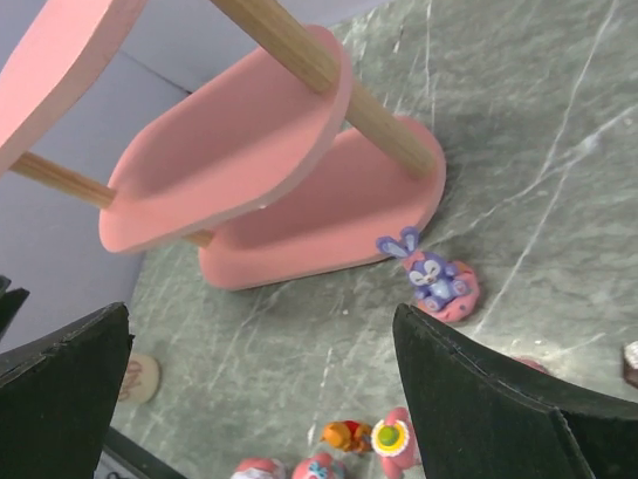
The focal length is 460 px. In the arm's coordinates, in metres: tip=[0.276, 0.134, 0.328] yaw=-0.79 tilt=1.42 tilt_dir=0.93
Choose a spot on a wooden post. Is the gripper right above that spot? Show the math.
Wooden post: at (246, 2)
Spot straight below the gripper: (560, 422)
Offset right in the image ≈ -0.044 m
Offset up in the image ≈ 0.236 m
Image right, in the arm's axes = (cos(yaw), sin(yaw)) = (cos(-0.79), sin(-0.79)) = (0.704, -0.710)
Image up, in the arm's axes = (-sin(yaw), cos(yaw)) = (0.710, 0.704)
Move = offset right × image right + offset up × image up = -0.044 × (0.704, -0.710) + 0.236 × (0.710, 0.704) = (0.137, 0.197) m
Target = tip + move = (0.276, 0.134) + (0.137, 0.197) = (0.413, 0.331) m
Distance to move = √(0.137² + 0.197²) = 0.240 m
Lined up (within 0.02 m)? 0.240 ≥ 0.02, so no
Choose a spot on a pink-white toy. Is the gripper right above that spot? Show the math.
Pink-white toy: at (256, 474)
Spot straight below the gripper: (560, 422)
Offset right in the image ≈ -0.279 m
Offset up in the image ≈ -0.030 m
Image right, in the arm's axes = (cos(yaw), sin(yaw)) = (cos(-0.79), sin(-0.79)) = (0.704, -0.710)
Image up, in the arm's axes = (-sin(yaw), cos(yaw)) = (0.710, 0.704)
Move = offset right × image right + offset up × image up = -0.279 × (0.704, -0.710) + (-0.030) × (0.710, 0.704) = (-0.218, 0.177) m
Target = tip + move = (0.276, 0.134) + (-0.218, 0.177) = (0.058, 0.311) m
Distance to move = √((-0.218)² + 0.177²) = 0.281 m
Lined up (within 0.02 m)? 0.281 ≥ 0.02, so no
